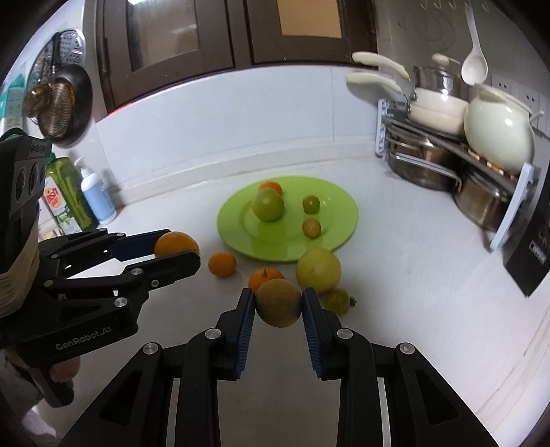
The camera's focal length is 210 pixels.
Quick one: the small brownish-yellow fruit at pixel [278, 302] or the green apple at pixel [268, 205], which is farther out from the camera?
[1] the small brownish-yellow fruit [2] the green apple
[2]
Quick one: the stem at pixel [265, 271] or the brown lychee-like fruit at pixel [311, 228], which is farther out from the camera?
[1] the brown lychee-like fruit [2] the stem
[1]
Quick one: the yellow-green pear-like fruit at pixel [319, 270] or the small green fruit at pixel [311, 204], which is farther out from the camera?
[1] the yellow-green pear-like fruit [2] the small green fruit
[2]
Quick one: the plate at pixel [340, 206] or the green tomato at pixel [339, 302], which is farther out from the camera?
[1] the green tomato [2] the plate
[2]
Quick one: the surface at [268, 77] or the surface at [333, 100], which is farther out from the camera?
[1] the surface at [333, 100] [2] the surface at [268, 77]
[1]
